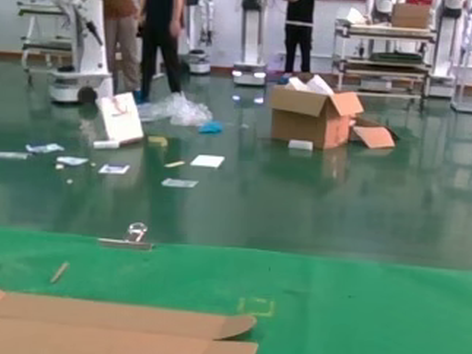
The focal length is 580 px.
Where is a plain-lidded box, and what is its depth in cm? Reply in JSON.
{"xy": [317, 119], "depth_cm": 400.0}
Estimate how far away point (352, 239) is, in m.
2.742
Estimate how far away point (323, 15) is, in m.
5.591
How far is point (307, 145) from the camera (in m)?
4.033
